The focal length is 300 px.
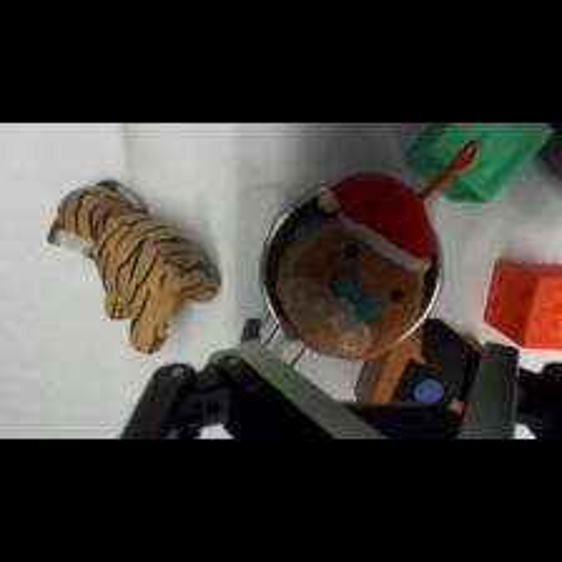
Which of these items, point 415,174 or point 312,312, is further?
point 415,174

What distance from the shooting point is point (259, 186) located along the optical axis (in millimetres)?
257

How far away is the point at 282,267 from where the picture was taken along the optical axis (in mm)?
213

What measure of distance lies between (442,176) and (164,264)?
0.596 ft

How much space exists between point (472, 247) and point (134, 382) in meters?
0.349

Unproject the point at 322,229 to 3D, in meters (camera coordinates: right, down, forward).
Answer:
(0.026, -0.037, 0.200)

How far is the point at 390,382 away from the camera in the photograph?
0.254 metres

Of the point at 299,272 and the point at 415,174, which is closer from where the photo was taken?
the point at 299,272

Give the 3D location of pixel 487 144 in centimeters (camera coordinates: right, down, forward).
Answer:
(13.2, -9.0, 19.4)

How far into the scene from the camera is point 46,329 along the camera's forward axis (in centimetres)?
30.7

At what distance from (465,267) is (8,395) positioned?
48.2 cm

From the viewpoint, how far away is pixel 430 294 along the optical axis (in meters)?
0.222

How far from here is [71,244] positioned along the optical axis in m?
0.231

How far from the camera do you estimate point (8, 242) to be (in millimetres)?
285

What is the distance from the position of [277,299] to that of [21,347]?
0.935 feet

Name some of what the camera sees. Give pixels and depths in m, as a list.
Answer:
- silver pan [279, 252]: 0.223 m
- potato [355, 289]: 0.188 m

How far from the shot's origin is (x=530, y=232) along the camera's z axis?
253 mm

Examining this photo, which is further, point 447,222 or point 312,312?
point 447,222
